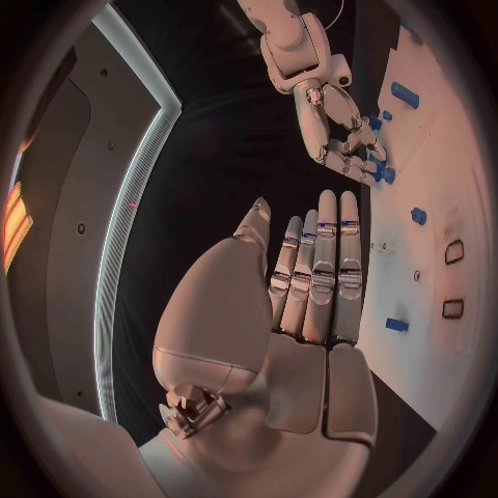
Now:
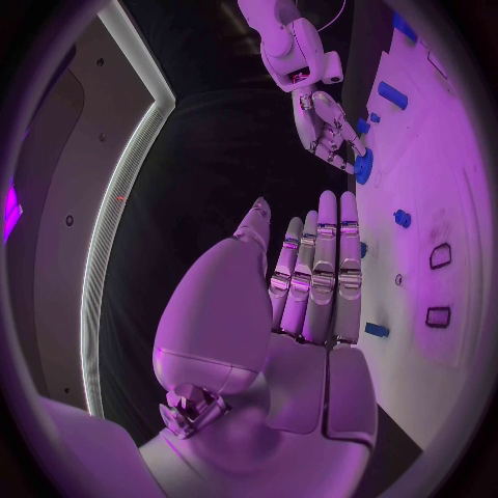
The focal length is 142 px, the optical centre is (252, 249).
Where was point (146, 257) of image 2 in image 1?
[159, 263]
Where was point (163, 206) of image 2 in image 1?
[174, 212]
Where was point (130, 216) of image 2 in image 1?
[140, 222]
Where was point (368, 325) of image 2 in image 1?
[389, 320]
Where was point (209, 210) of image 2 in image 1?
[220, 213]
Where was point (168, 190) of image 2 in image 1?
[178, 195]
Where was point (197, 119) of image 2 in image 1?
[204, 124]
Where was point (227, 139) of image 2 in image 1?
[236, 142]
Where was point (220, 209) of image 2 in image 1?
[232, 212]
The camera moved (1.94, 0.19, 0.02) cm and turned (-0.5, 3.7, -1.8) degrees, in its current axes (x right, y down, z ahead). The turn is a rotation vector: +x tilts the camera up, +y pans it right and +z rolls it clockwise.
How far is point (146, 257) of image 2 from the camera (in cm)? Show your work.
Same point in image 1: (159, 263)
Lens distortion: too large to triangulate
Estimated depth ~ 74.1 cm
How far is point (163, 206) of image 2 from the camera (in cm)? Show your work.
Same point in image 1: (174, 212)
Lens distortion: too large to triangulate
Estimated depth ~ 76.4 cm
